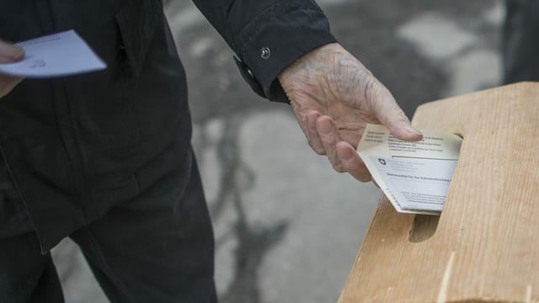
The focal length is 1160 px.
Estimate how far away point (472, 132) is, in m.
1.43
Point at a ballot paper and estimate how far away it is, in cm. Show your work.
Location: (411, 167)
Opposite edges: (359, 144), (449, 184)
Apparent span = √((449 - 359)² + (184 - 144)²) = 98 px
True span ≈ 11.5 cm
Distance = focal length · true span / apparent span = 1160 · 11.5 / 98 = 136.1 cm
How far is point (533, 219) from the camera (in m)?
1.25
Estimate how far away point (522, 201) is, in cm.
127.9
